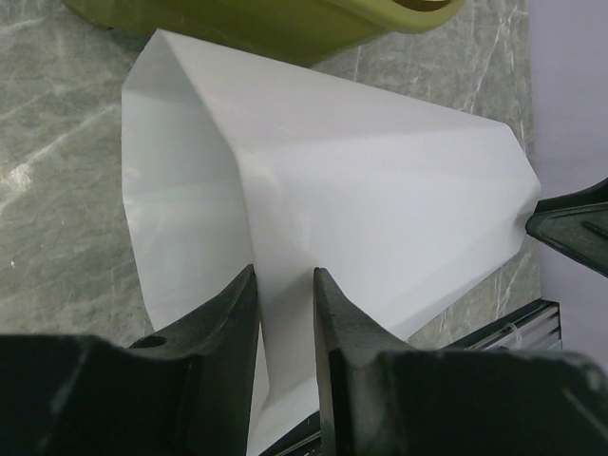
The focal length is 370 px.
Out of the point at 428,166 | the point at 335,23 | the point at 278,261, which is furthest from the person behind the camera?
the point at 335,23

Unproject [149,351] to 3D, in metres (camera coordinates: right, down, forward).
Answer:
(-0.028, 0.022, 0.067)

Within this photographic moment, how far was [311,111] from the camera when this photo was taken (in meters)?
0.169

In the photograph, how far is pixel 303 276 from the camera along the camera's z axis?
14.3 centimetres

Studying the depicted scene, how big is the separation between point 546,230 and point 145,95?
0.283 metres

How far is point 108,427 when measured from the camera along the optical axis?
4.0 cm

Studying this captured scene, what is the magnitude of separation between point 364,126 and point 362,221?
5.2cm

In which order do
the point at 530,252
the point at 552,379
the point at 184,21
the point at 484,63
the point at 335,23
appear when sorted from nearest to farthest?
1. the point at 552,379
2. the point at 335,23
3. the point at 184,21
4. the point at 484,63
5. the point at 530,252

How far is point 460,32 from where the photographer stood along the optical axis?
1.671 ft

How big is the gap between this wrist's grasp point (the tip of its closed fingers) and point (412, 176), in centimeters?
9.0

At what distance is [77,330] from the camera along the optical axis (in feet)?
0.885

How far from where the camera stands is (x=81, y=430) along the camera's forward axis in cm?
3.5

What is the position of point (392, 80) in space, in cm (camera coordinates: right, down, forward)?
(10.7, -17.9, 44.0)

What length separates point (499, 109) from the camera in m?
0.569

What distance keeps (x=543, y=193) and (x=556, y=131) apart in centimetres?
10.9

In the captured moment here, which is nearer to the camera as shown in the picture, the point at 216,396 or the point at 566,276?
the point at 216,396

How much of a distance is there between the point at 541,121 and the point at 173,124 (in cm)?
68.0

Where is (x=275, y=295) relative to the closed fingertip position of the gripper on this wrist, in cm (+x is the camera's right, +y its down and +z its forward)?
(-0.4, 0.6, -1.4)

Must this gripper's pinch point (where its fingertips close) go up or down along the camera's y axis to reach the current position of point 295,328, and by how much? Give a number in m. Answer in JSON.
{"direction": "down", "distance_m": 0.020}

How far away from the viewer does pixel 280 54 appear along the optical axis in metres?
0.293

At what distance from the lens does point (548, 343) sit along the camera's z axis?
0.673 m

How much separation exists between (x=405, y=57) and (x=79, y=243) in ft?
1.330

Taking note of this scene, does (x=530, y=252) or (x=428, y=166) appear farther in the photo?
(x=530, y=252)

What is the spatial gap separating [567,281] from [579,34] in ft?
1.366

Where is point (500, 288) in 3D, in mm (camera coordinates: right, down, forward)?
(313, 92, 584)

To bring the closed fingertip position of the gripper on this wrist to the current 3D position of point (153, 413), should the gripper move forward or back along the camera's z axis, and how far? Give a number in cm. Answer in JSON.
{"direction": "back", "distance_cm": 9.8}

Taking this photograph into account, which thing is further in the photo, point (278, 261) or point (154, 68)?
point (154, 68)
